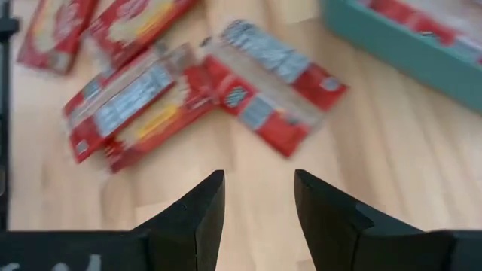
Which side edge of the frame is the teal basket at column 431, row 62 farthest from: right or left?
Left.
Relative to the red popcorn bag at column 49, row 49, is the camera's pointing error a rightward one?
Yes.
